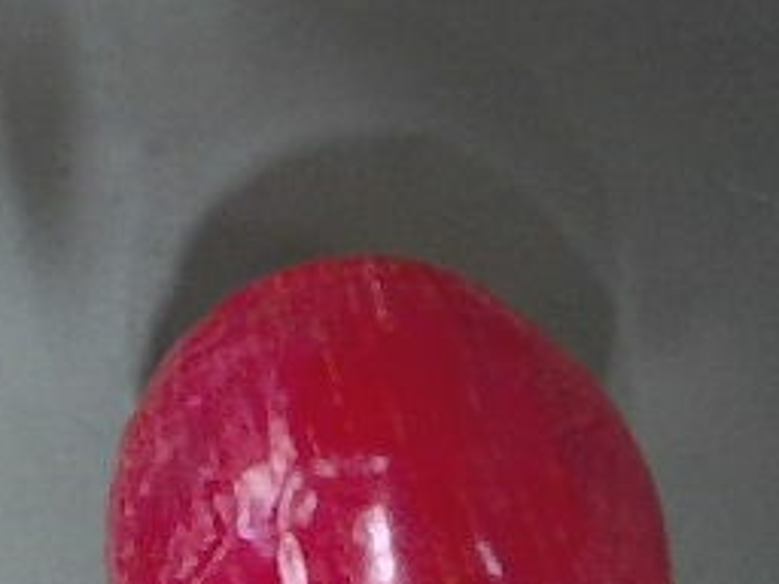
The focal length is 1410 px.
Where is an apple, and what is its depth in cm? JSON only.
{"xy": [391, 561], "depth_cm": 16.9}
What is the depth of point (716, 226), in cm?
21.8
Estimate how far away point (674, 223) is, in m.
0.218
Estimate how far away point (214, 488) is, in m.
0.179
